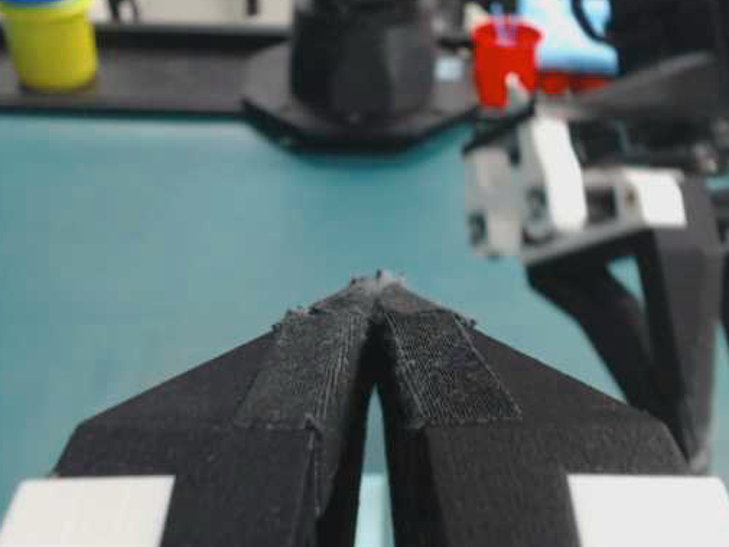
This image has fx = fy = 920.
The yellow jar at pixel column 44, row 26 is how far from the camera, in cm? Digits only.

65.2

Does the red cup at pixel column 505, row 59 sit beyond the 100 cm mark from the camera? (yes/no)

no

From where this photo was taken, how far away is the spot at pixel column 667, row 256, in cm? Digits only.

22.6

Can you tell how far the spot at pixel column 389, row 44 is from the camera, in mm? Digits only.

636

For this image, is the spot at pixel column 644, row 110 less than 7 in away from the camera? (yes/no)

no

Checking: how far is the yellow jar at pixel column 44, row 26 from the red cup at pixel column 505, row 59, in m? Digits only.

0.347

